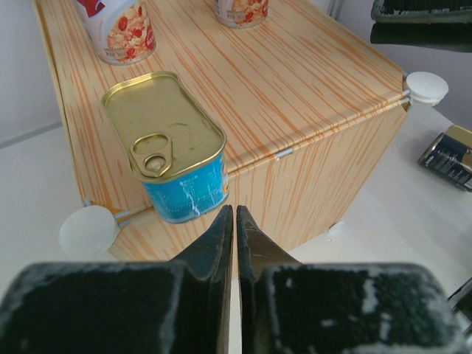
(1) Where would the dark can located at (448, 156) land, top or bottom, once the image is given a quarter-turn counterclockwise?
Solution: Top.
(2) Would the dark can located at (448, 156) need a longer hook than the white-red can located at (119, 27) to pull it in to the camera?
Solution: Yes.
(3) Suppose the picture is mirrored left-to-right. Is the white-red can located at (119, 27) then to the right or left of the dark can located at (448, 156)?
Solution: Right.
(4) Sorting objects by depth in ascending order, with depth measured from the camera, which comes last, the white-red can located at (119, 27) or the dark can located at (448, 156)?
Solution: The dark can.
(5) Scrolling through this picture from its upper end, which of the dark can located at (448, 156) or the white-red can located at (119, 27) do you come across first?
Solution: The white-red can.
